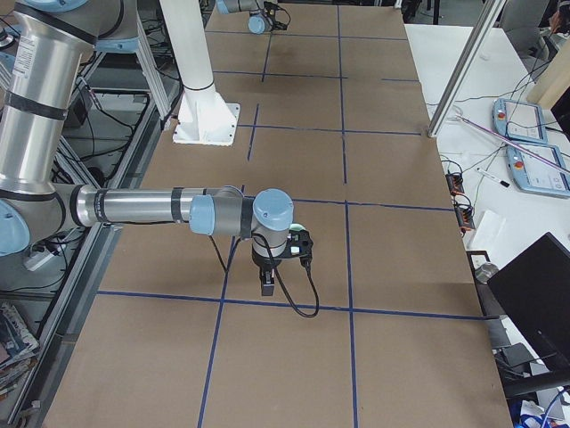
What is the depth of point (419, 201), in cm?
124.5
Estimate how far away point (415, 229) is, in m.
1.174
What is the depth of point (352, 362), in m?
0.922
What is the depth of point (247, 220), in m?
0.612
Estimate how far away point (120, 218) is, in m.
0.727
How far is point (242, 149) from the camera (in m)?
1.397
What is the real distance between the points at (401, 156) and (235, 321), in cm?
93.1
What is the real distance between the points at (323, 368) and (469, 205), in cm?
86.7
